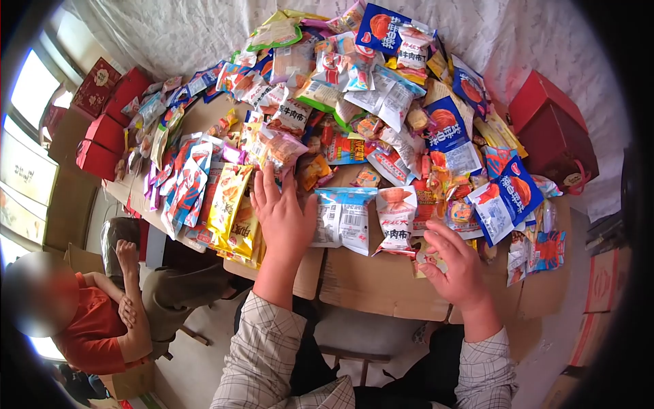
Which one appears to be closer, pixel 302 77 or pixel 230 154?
pixel 302 77

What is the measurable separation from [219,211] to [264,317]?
242 mm

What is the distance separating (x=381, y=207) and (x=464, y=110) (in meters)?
0.277

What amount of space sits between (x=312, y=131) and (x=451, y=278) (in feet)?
1.231

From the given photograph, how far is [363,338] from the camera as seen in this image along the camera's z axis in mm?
693

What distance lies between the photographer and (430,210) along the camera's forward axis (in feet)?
1.171

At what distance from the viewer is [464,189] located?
34.3cm

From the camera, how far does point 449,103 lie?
1.110 feet

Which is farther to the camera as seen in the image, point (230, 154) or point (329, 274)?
point (230, 154)

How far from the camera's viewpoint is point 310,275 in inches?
15.22

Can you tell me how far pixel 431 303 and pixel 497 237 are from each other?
185 millimetres

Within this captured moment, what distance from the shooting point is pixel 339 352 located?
678mm

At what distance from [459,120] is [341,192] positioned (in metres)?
0.290

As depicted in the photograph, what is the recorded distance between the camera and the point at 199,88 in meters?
0.556

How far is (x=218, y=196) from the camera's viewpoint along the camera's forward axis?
0.422 meters

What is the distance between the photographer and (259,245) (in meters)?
0.396

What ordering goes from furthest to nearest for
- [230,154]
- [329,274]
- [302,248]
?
[230,154] > [329,274] > [302,248]

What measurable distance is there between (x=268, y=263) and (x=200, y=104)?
0.586 m

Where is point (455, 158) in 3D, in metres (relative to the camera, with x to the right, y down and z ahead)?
(0.274, -0.074, 0.350)

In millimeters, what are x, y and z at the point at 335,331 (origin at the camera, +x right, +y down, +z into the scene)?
(71, 547, 720)

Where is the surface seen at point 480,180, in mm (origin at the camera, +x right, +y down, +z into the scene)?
(325, -31, 326)

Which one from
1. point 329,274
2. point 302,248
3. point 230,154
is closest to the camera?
point 302,248

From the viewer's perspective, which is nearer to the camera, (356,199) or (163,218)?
(356,199)
